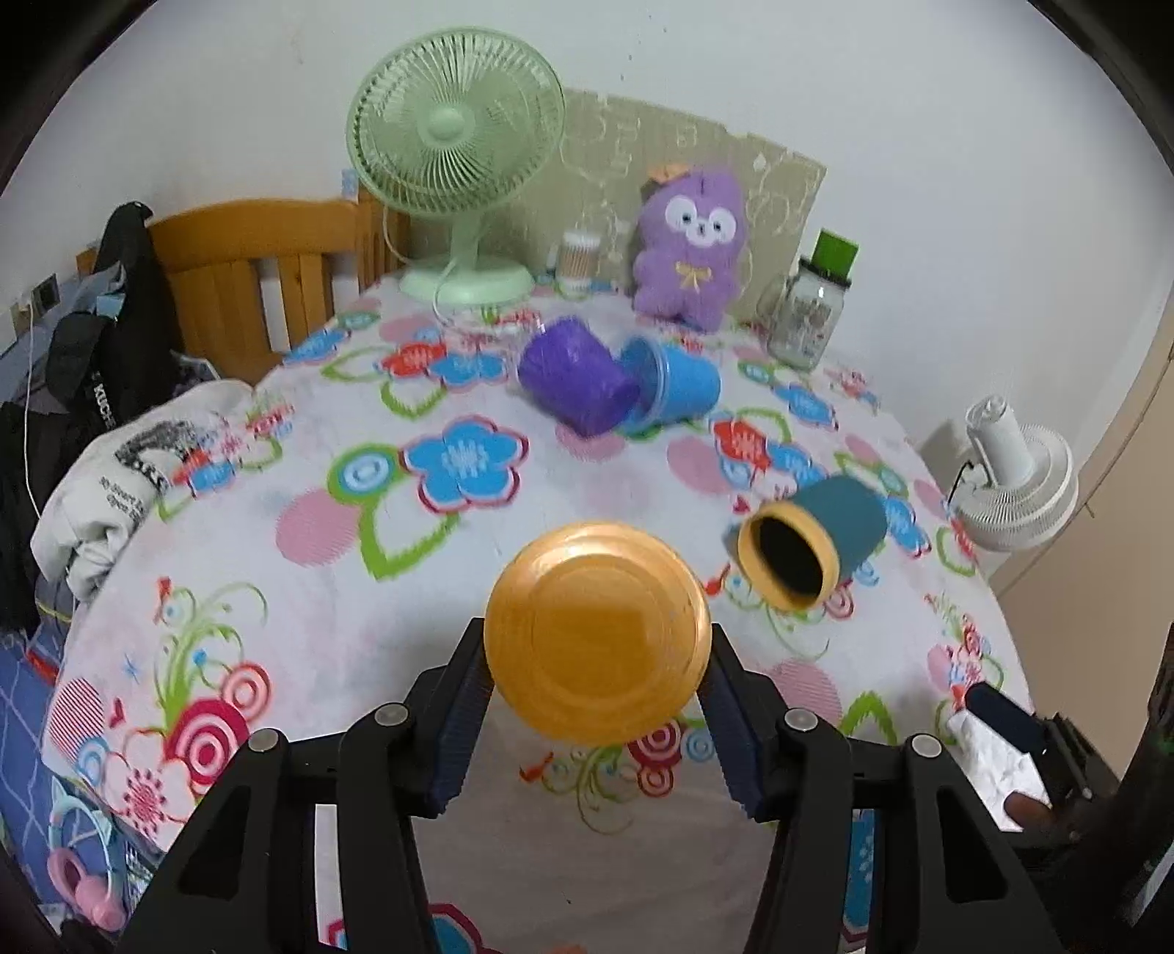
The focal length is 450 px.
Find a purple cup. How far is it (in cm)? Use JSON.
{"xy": [569, 369], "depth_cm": 29.9}
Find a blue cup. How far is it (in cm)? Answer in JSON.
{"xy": [679, 382], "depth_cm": 31.7}
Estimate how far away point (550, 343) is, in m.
0.301
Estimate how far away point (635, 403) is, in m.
0.327
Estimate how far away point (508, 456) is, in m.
0.301
